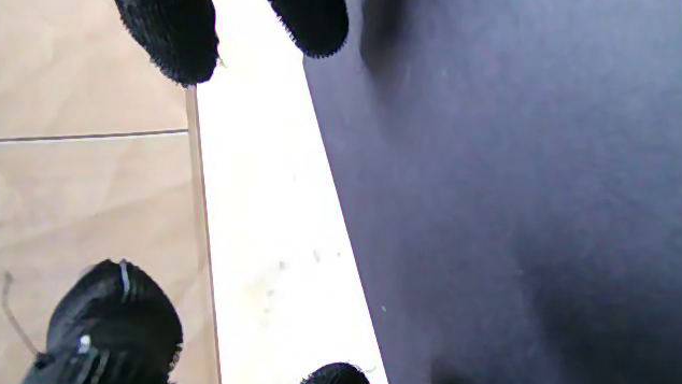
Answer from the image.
**Question:** What's the z-distance of the point at (x=637, y=134) from the camera (cm)?
**Answer:** I'd estimate 9.1 centimetres.

**Question:** Tell me which of the point at (x=493, y=147) and the point at (x=18, y=60) sits nearer to the lens.
**Answer:** Looks like the point at (x=493, y=147).

**Question:** From the camera, how far is the point at (x=239, y=134) (cm)?
**Answer:** Looks like 49.1 centimetres.

